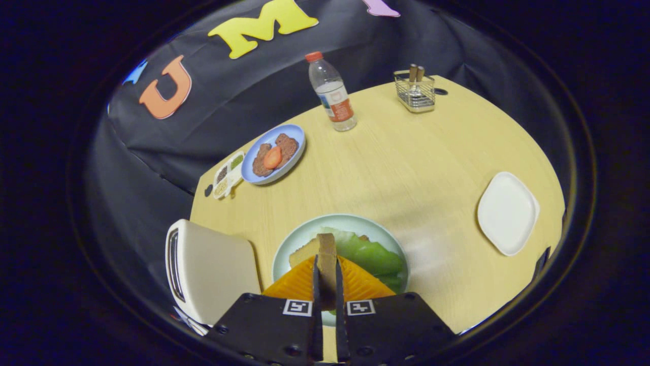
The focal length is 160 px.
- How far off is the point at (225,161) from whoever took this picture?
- The point at (225,161) sits about 552 millimeters away.
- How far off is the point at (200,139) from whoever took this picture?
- The point at (200,139) sits about 532 millimeters away.
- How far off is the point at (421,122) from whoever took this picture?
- The point at (421,122) sits about 312 millimeters away.
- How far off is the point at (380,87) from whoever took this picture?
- The point at (380,87) sits about 449 millimeters away.
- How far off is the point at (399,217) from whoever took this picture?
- The point at (399,217) sits about 222 millimeters away.
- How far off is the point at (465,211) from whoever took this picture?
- The point at (465,211) sits about 181 millimeters away.
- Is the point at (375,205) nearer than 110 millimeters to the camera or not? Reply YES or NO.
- NO.
